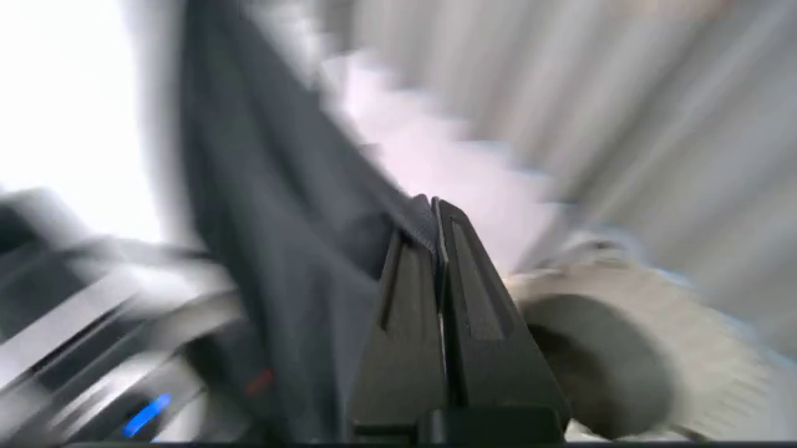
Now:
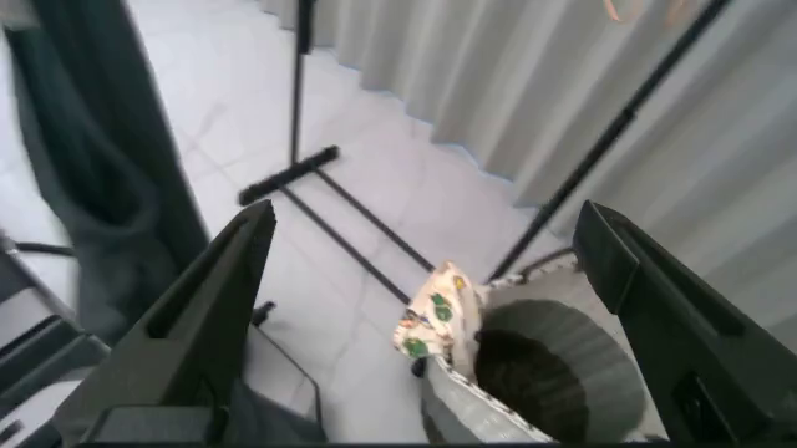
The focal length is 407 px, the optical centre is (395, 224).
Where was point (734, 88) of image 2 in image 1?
[776, 75]
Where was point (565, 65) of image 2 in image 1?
[595, 57]
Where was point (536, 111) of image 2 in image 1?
[565, 105]
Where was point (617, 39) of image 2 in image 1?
[648, 29]
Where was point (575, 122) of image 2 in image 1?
[606, 115]
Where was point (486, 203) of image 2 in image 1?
[515, 199]
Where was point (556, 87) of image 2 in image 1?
[585, 80]
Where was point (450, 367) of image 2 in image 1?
hidden
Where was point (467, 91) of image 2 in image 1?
[495, 87]
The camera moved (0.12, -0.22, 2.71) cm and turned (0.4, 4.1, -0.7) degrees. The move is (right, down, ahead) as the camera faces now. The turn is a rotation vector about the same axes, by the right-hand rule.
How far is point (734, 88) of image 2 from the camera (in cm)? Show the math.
Match in image 1: (776, 75)
Lens distortion: small
Corrected for the turn = (776, 75) rotated by (-0.4, -4.1, 0.7) degrees = (726, 91)
Shift in x = 726 - 734 = -8 px, too small to triangulate
Depth by eye ≈ 97.4 cm
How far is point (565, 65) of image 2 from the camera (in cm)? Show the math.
Match in image 1: (595, 57)
Lens distortion: small
Corrected for the turn = (595, 57) rotated by (-0.4, -4.1, 0.7) degrees = (561, 68)
Shift in x = 561 - 565 = -4 px, too small to triangulate
Depth by eye ≈ 121.6 cm
